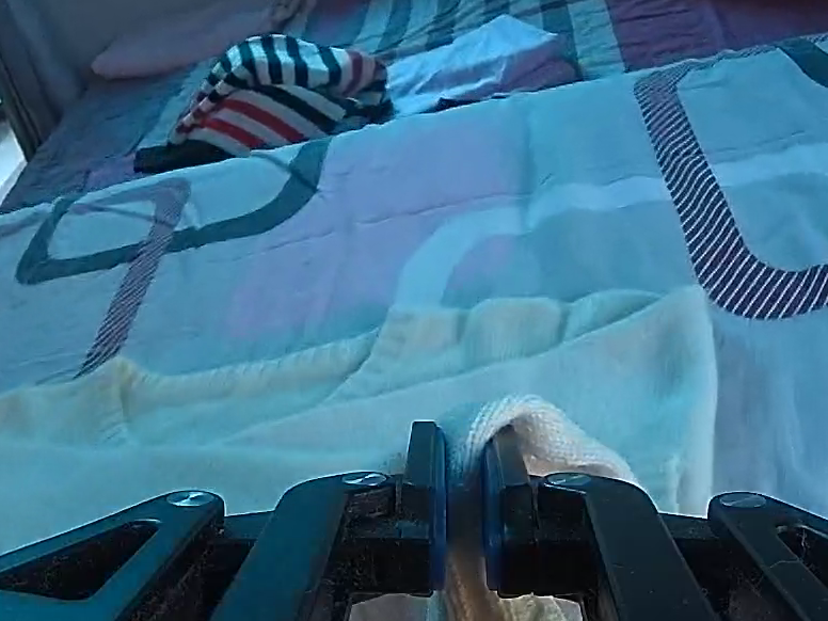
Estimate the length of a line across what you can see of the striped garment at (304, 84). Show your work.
Physical size ~ 26.8 cm
Edge pixels: (190, 107), (384, 68)
Size in the image = sqrt((384 - 190)**2 + (107 - 68)**2) = 198 px
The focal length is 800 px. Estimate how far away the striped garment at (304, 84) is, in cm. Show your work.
Distance = focal length * physical size / size in the image = 800 * 26.8 / 198 = 108.3 cm
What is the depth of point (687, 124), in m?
0.441
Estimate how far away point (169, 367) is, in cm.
39.6
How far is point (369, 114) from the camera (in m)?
1.044
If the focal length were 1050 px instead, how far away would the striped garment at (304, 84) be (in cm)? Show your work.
Distance = focal length * physical size / size in the image = 1050 * 26.8 / 198 = 142.1 cm
